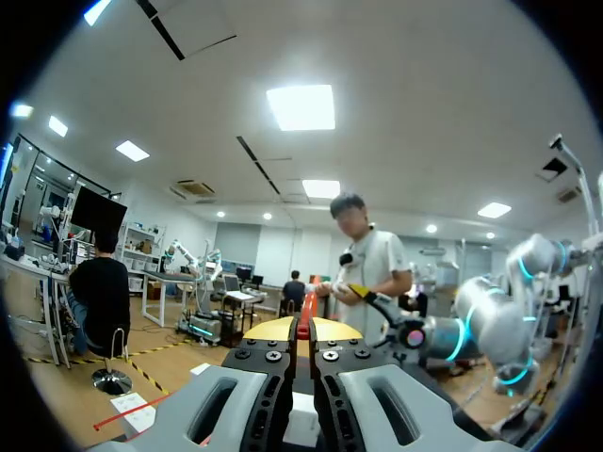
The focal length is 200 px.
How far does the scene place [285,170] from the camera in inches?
116.25

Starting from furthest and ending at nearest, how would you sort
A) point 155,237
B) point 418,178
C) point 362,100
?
point 155,237, point 418,178, point 362,100

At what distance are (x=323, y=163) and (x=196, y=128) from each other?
5.829ft

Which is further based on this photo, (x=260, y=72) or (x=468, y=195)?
(x=468, y=195)

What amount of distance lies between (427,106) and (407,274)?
1.631 meters

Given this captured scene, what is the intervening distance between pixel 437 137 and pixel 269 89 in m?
1.830

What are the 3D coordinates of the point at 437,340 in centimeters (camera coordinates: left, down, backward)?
(-26.2, 21.4, -29.1)

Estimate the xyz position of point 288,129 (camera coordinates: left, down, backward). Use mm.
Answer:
(182, -1096, -1909)

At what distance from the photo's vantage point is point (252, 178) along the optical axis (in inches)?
128.69

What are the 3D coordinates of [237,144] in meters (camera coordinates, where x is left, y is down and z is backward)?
(0.893, -1.160, -2.331)

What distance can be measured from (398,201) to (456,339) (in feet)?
11.920

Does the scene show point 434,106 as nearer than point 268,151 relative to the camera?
Yes

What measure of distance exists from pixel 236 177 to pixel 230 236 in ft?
9.995

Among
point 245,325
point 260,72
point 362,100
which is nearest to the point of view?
point 260,72

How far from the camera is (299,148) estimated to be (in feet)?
7.732

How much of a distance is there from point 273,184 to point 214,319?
7.913 ft

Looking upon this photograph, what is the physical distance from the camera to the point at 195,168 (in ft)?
9.663

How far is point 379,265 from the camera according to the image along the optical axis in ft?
3.007

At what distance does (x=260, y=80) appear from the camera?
1.332 metres

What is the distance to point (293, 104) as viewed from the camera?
1530mm

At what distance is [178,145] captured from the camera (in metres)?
2.280

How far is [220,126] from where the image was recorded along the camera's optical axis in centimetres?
196.1

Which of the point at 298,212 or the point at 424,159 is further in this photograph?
the point at 298,212
